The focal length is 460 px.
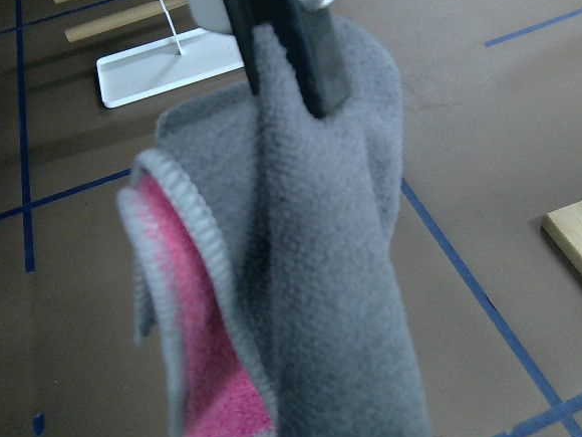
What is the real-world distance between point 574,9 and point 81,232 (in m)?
0.696

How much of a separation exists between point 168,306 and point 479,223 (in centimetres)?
38.5

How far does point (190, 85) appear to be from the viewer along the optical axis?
2.046 ft

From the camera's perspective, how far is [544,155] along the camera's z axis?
495 mm

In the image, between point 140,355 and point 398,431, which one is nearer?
point 398,431

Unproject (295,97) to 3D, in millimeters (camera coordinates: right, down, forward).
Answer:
(1, -32, 124)

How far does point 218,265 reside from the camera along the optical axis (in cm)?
13.1

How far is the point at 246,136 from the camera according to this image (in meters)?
0.129

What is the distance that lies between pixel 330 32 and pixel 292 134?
3.3cm

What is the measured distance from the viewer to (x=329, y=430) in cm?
10.9

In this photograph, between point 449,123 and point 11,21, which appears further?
point 11,21

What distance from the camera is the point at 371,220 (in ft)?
0.401

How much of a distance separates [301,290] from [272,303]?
1.5 cm

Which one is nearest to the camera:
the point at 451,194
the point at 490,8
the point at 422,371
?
the point at 422,371

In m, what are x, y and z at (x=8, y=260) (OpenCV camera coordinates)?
(-0.302, 0.045, 0.493)

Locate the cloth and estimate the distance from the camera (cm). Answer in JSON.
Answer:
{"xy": [326, 271], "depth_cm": 11.5}

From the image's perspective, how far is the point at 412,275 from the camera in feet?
1.421

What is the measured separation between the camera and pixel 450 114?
0.543 metres
